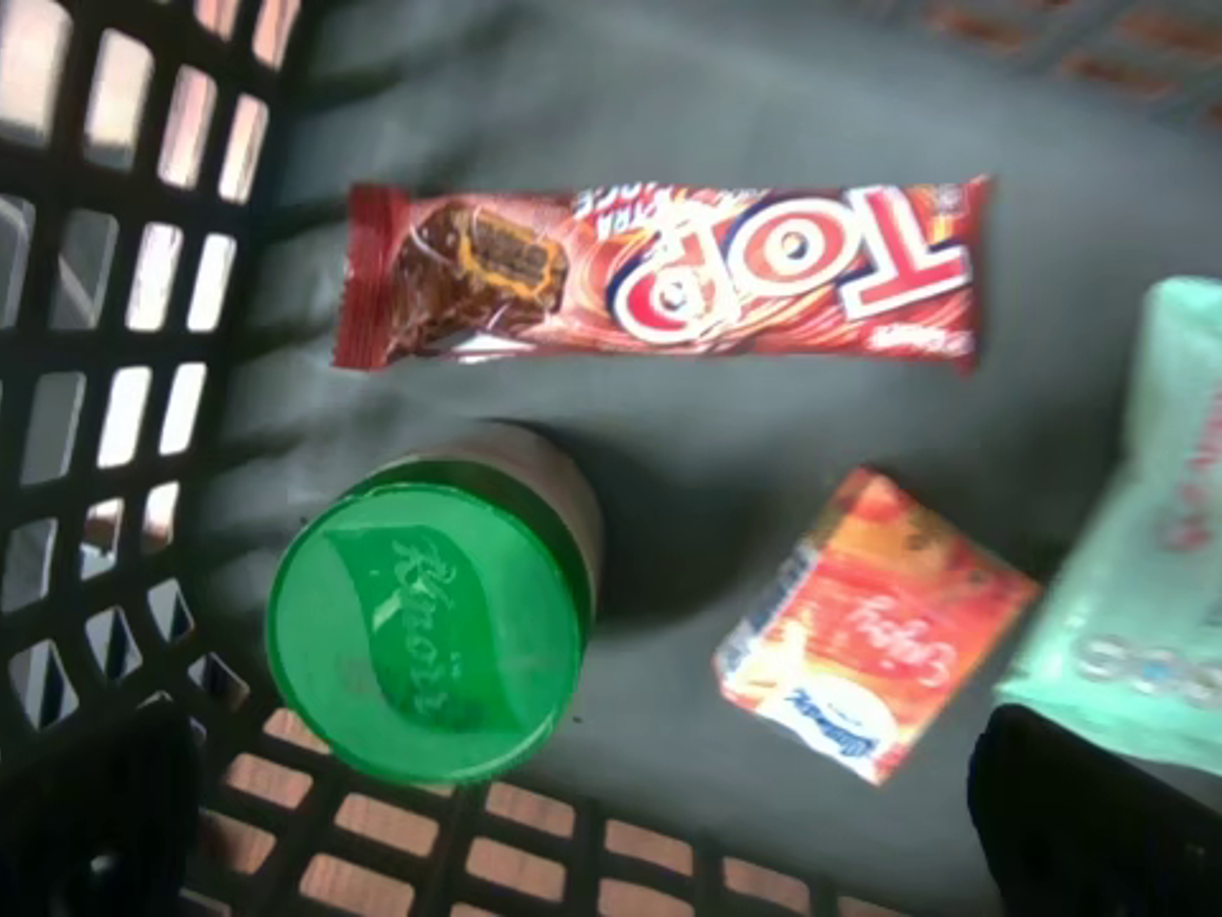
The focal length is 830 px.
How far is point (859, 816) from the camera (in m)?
0.25
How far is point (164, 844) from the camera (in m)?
0.09
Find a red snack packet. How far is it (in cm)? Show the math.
Position in the image: (632, 268)
Edges: (347, 275), (973, 272)
Apparent size = √((973 - 347)² + (275 - 272)²) = 626 px
True size ≈ 16.1 cm
Distance = focal length × true size / apparent size = 830 × 16.1 / 626 = 21.3 cm
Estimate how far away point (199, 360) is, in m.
0.22
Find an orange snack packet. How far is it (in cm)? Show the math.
Position in the image: (887, 612)
Edges: (794, 732), (948, 526)
Apparent size = √((948 - 794)² + (732 - 526)²) = 257 px
True size ≈ 6.9 cm
Distance = focal length × true size / apparent size = 830 × 6.9 / 257 = 22.3 cm
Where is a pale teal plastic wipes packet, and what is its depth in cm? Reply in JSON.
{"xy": [1187, 640], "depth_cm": 22.1}
